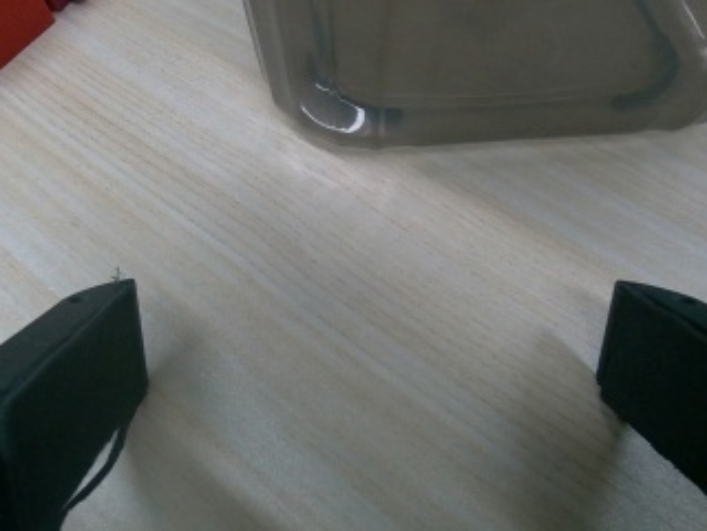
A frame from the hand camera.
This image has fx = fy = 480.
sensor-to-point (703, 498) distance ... 91 millimetres
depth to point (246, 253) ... 108 millimetres
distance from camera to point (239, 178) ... 118 millimetres
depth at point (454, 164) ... 123 millimetres
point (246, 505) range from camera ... 85 millimetres
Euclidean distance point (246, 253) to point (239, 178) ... 22 millimetres
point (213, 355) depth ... 98 millimetres
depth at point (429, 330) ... 102 millimetres
